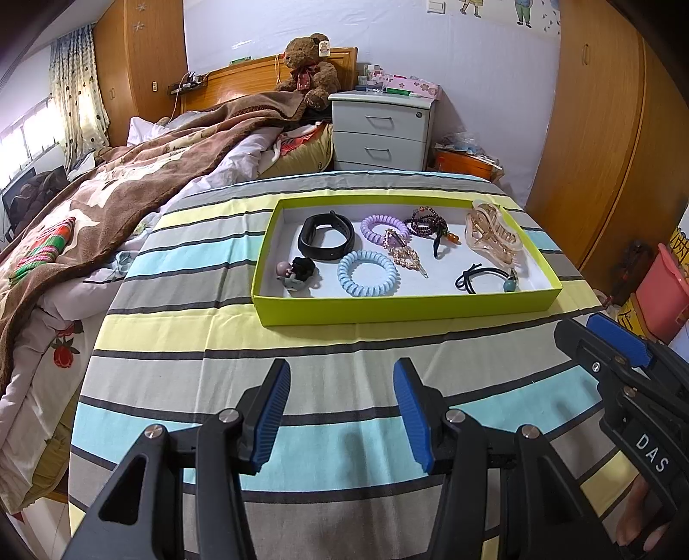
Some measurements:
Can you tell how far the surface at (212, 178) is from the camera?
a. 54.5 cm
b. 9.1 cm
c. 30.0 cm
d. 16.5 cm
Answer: a
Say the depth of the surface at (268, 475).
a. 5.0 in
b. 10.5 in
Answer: a
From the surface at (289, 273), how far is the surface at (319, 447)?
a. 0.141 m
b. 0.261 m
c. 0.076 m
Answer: a
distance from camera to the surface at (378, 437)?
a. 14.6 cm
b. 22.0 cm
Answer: a
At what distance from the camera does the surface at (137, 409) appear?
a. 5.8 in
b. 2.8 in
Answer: a
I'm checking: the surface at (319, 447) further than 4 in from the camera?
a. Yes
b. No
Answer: a
